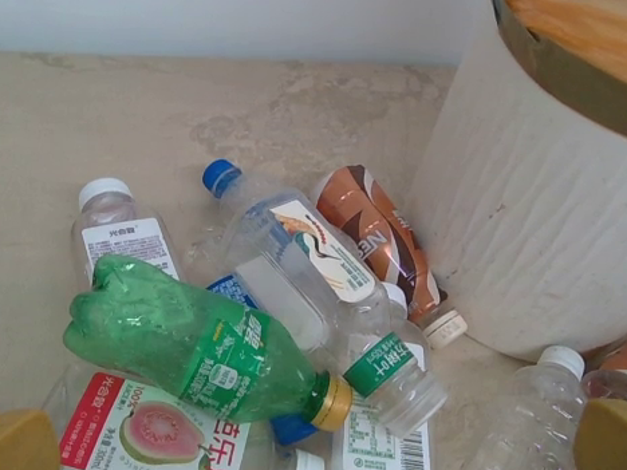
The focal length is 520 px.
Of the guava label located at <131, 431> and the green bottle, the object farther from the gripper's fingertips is the guava label.
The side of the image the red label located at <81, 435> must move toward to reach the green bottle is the right.
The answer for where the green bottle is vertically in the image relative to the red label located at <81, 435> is up.
